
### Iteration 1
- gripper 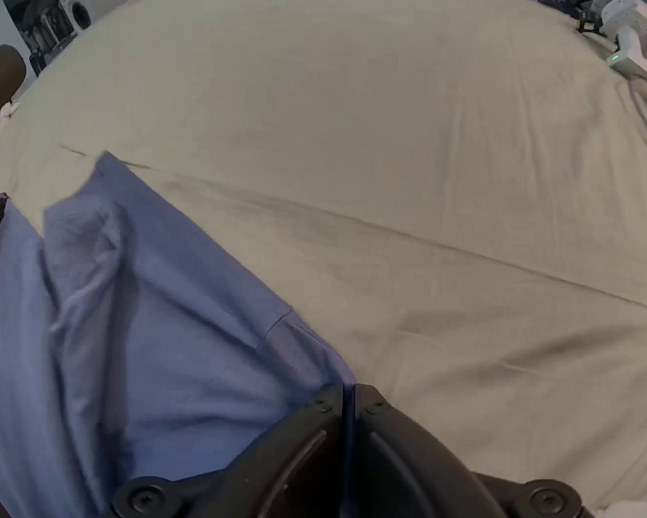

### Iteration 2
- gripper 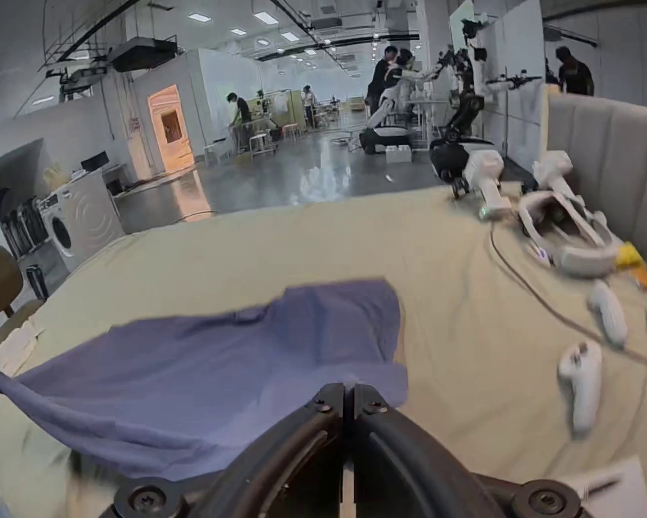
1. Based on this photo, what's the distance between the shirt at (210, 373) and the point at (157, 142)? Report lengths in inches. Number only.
314.1
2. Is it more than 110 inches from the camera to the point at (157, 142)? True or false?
true
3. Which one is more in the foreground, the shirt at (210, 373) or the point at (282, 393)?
point at (282, 393)
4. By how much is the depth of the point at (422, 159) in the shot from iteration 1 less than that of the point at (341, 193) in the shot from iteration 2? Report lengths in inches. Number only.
93.6
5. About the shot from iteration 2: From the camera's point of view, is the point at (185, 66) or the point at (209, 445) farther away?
point at (185, 66)
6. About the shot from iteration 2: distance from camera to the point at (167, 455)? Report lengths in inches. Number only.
10.7
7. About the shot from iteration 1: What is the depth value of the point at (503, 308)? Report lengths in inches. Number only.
4.5
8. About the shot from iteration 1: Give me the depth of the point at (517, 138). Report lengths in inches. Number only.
6.1
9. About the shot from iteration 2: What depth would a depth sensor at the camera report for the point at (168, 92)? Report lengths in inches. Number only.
226.4
